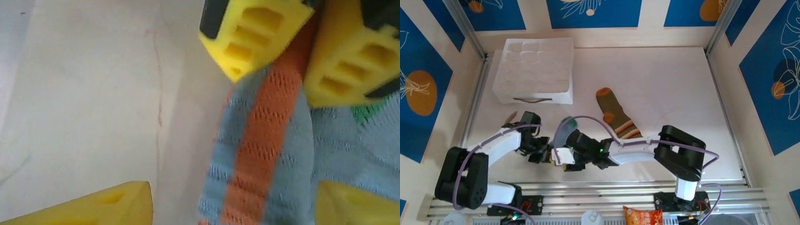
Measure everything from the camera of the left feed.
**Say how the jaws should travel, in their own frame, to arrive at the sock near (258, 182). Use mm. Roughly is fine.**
7 mm right, 3 mm up and 4 mm forward

